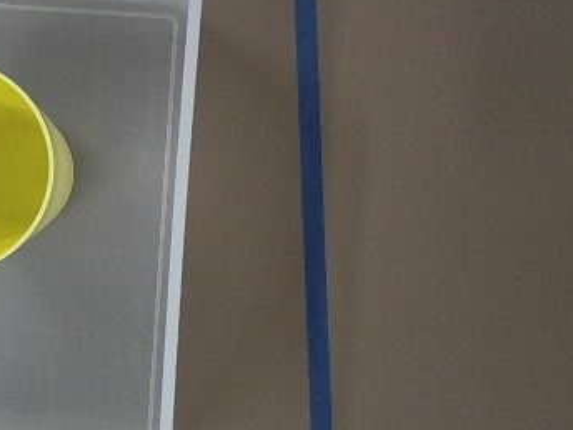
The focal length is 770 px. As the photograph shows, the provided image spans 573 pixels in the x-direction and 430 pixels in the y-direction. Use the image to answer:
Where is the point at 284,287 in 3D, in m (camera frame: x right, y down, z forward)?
(-0.001, 0.033, 0.358)

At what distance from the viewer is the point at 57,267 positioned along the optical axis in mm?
350

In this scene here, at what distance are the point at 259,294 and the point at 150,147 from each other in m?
0.08

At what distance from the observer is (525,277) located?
1.200ft

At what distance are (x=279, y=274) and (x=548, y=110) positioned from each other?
14.4 centimetres

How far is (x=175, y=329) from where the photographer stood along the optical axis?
262 mm

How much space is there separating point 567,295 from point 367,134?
118mm

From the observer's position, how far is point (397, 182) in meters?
0.36

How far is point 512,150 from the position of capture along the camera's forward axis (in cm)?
36.4

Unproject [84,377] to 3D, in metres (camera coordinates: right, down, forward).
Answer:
(-0.093, 0.075, 0.351)

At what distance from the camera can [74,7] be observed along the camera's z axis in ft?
1.14

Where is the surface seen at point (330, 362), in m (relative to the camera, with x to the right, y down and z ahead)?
(0.020, 0.068, 0.360)

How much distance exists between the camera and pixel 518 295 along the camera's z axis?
0.37 metres

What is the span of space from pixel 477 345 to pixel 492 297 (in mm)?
23

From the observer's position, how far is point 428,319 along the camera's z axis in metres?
0.36

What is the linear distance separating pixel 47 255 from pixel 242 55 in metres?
0.13

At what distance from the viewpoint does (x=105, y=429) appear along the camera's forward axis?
352 millimetres

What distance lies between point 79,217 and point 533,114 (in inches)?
8.40
